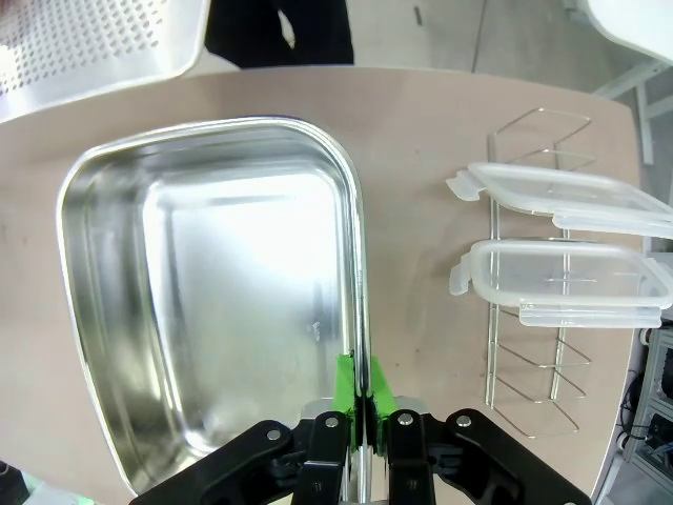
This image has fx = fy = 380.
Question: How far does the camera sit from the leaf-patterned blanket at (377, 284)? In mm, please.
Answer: I can't see the leaf-patterned blanket here.

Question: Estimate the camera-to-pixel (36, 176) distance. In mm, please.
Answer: 403 millimetres

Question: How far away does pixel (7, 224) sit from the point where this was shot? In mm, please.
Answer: 409 millimetres

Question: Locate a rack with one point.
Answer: (531, 368)

